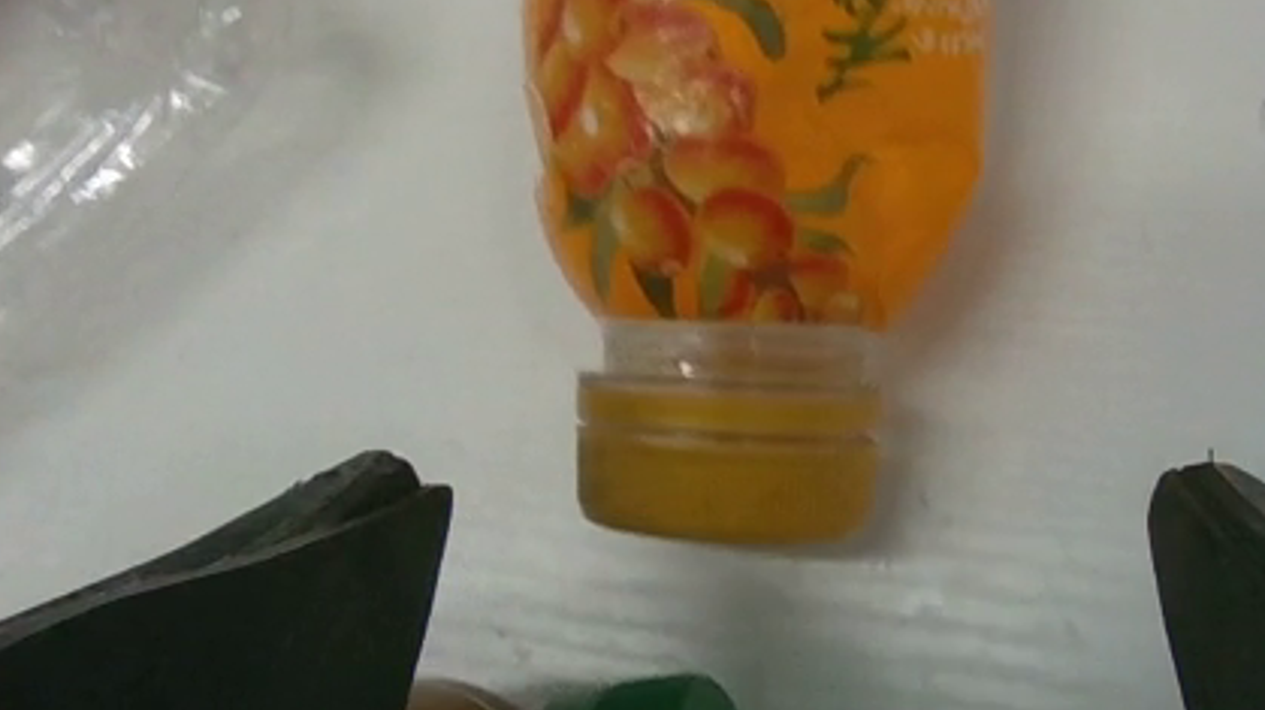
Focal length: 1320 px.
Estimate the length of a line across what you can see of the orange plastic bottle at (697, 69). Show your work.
Real size ≈ 5.6 cm
Endpoints: (529, 65), (981, 76)
Apparent size = √((981 − 529)² + (76 − 65)²) = 452 px
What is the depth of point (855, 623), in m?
0.188
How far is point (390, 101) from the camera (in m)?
0.230
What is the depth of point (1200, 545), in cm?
13.3
